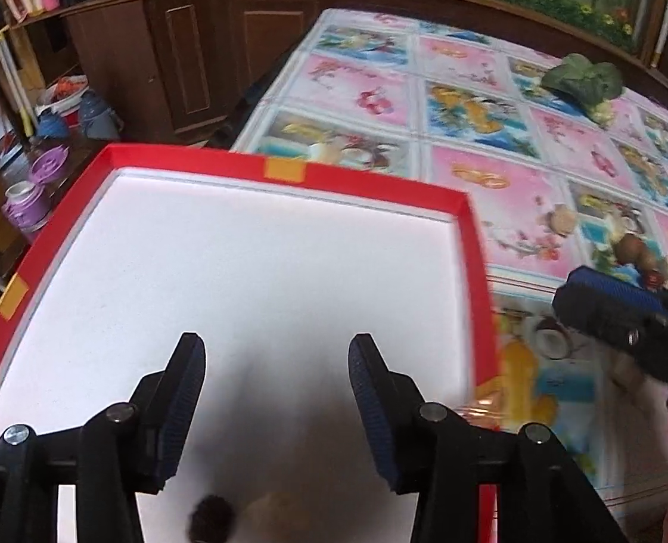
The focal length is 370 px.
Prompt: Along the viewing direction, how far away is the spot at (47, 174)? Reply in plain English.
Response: Relative to the camera, the spot at (47, 174) sits at a depth of 35.7 cm.

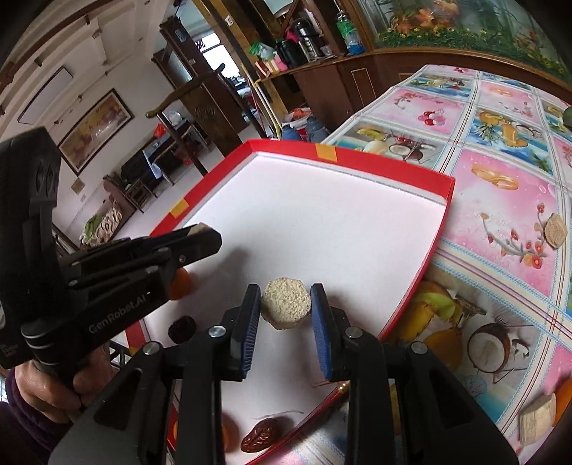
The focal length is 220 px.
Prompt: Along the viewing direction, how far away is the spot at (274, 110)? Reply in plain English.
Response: Relative to the camera, the spot at (274, 110) sits at a depth of 186.6 cm.

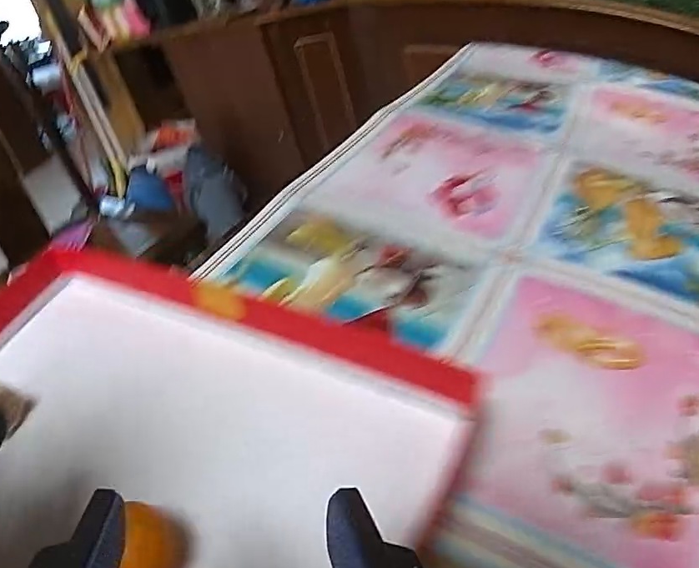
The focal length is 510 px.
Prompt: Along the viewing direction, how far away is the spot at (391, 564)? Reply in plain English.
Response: Relative to the camera, the spot at (391, 564) sits at a depth of 8.7 cm.

